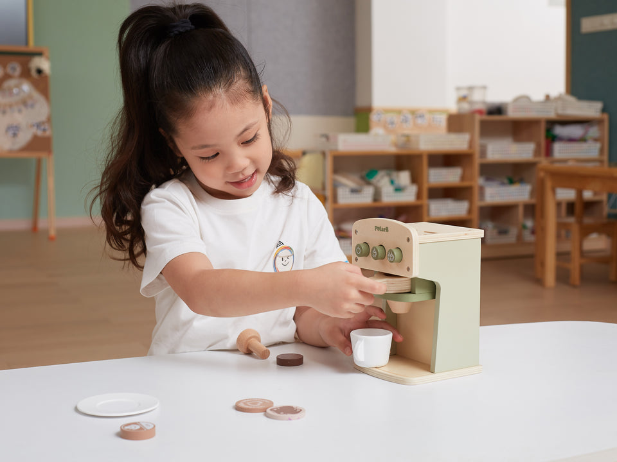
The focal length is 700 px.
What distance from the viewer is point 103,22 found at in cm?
594

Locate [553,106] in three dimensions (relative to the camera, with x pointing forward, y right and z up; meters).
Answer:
(4.71, 1.64, 0.83)

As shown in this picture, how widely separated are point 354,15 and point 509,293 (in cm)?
405

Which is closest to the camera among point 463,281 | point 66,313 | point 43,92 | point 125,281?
point 463,281

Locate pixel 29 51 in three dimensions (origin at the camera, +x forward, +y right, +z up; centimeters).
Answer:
(541, -216, 140)

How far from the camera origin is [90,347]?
2591 millimetres

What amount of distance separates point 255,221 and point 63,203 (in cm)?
533

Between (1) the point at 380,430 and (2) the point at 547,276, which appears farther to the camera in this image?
(2) the point at 547,276

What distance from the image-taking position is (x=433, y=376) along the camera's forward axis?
2.44 ft

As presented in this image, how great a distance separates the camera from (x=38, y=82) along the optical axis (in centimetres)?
545

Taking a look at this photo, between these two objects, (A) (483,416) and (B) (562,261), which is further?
(B) (562,261)

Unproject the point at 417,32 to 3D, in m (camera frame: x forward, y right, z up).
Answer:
(6.50, 1.01, 1.85)

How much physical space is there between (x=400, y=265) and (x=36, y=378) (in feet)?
1.35

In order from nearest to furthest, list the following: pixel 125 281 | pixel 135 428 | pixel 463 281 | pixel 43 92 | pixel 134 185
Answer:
pixel 135 428 → pixel 463 281 → pixel 134 185 → pixel 125 281 → pixel 43 92

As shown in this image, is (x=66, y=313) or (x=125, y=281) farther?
(x=125, y=281)

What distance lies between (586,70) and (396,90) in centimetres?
189

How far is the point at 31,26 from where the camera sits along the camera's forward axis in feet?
18.1

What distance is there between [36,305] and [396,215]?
232cm

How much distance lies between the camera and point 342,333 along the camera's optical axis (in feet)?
2.82

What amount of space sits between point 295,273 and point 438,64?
6.19m

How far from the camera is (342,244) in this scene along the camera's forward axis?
423cm

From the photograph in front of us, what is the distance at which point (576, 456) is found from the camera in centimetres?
55

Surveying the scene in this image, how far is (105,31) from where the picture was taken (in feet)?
19.5
